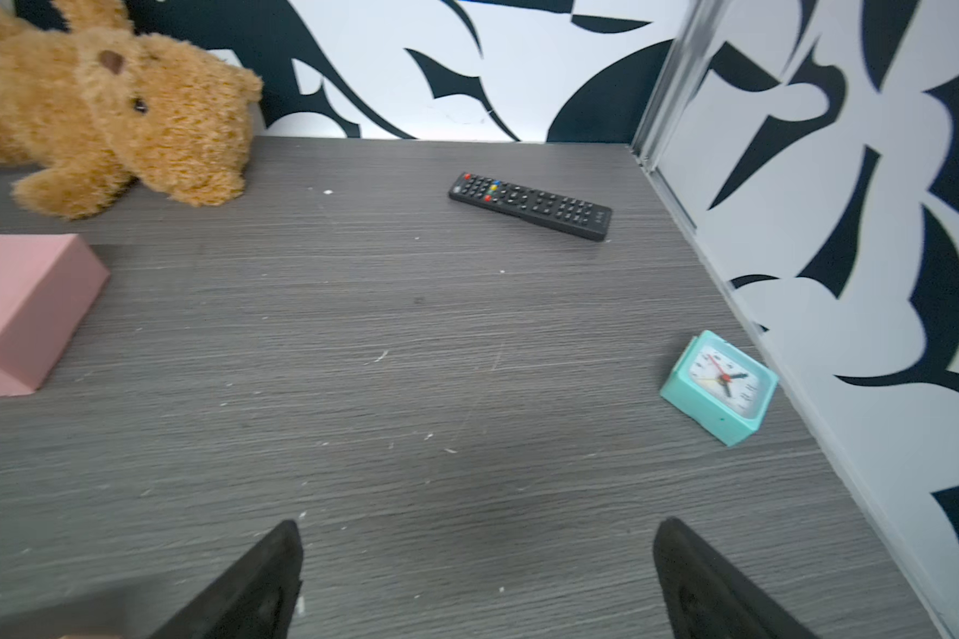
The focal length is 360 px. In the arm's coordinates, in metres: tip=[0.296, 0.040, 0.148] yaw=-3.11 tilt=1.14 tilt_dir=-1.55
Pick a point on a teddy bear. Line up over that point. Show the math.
Teddy bear: at (109, 105)
Going straight down, the gripper lands at: (468, 591)
Offset right in the image ≈ -0.309 m
Offset up in the image ≈ 0.313 m
Image right, in the arm's axes = (cos(yaw), sin(yaw)) = (cos(-3.11), sin(-3.11)) = (-1.000, -0.032)
Image up, in the arm's axes = (-sin(yaw), cos(yaw)) = (0.032, -1.000)
Move = offset right × image right + offset up × image up = -0.309 × (-1.000, -0.032) + 0.313 × (0.032, -1.000) = (0.319, -0.303) m
Target = tip + move = (0.296, 0.040) + (0.319, -0.303) = (0.615, -0.263) m
Distance to move = √(0.319² + (-0.303)²) = 0.440 m
Already lined up (within 0.02 m)? 0.440 ≥ 0.02, so no
